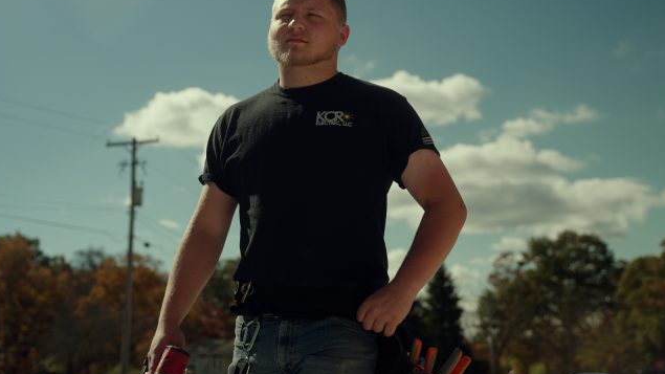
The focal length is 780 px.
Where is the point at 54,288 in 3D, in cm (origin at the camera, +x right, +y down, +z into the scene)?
(-2201, 805, 6142)

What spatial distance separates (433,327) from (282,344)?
185 ft

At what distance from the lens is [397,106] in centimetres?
263

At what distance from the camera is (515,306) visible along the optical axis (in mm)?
69774

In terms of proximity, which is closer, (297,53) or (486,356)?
(297,53)

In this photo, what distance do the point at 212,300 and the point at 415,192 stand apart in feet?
255

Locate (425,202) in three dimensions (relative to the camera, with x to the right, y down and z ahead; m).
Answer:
(0.30, 0.05, 2.52)

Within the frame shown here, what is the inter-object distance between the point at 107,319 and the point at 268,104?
54.3 m

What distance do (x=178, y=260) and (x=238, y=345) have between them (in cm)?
52

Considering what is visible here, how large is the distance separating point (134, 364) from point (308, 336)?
173 feet

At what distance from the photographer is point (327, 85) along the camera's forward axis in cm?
271

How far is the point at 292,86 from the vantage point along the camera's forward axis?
9.05 feet

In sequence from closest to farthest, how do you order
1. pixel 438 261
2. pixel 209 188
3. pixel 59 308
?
pixel 438 261, pixel 209 188, pixel 59 308

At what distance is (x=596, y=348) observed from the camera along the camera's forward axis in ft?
217

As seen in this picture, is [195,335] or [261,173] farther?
[195,335]

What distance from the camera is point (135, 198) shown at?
36.9 m

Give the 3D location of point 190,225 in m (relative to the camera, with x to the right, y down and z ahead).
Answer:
(-0.54, 0.15, 2.93)

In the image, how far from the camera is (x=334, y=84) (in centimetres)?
272

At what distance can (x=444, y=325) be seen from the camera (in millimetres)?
58050

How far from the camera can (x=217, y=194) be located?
9.48 ft

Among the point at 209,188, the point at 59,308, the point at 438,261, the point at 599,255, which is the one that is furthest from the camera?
the point at 599,255

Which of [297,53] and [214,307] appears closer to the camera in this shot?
[297,53]

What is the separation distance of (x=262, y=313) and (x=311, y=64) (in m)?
0.88
